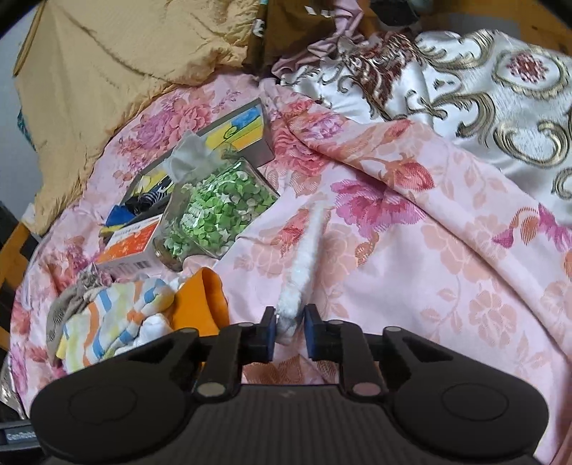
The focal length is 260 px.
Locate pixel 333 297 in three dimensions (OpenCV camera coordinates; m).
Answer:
(0.029, 0.032, 0.171)

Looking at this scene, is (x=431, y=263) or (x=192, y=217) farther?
(x=192, y=217)

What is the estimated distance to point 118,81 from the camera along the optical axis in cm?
63.3

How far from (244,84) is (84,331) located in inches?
26.20

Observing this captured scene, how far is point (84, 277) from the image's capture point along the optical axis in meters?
0.253

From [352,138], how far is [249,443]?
0.279 meters

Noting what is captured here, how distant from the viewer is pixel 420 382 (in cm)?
5.4

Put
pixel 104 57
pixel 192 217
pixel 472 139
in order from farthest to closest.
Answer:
pixel 104 57 → pixel 192 217 → pixel 472 139

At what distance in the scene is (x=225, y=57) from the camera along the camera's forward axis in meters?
0.570

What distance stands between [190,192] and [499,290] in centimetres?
32.8

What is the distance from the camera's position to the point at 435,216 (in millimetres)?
156

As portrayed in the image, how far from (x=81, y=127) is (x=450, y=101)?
3.365ft

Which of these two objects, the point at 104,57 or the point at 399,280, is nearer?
the point at 399,280

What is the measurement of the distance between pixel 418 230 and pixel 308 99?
1.122 ft

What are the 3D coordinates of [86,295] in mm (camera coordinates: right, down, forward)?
(-235, 55, 238)

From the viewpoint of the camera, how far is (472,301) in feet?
0.407

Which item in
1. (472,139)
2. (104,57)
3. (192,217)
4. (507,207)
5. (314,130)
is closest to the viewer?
(507,207)

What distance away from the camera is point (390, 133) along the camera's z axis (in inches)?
8.28

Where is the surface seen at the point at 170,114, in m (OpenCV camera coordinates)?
(-0.329, -0.367, 0.614)

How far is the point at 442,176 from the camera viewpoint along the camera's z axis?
0.517 ft

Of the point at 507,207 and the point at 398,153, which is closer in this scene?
the point at 507,207

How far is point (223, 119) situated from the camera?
50.5 centimetres

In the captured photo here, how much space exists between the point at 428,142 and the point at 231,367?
7.86 inches
